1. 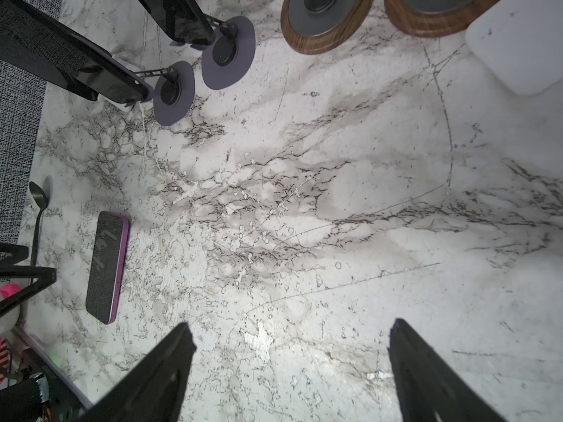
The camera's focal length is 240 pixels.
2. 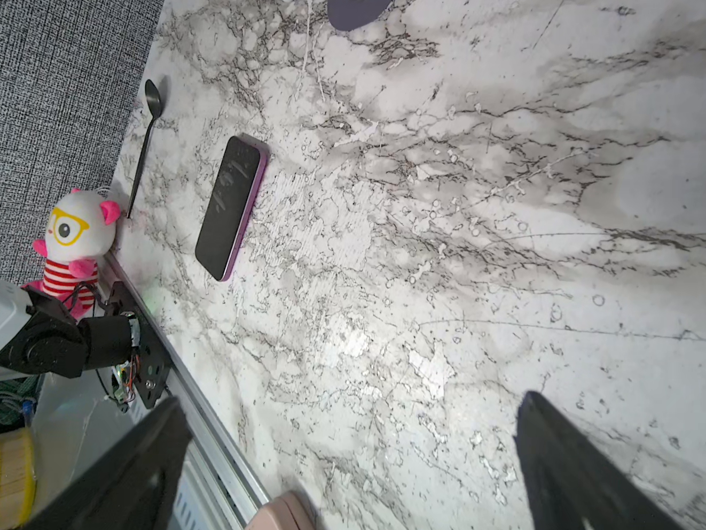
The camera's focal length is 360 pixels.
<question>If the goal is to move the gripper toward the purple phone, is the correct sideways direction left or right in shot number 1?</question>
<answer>left</answer>
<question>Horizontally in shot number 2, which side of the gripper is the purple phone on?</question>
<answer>left</answer>
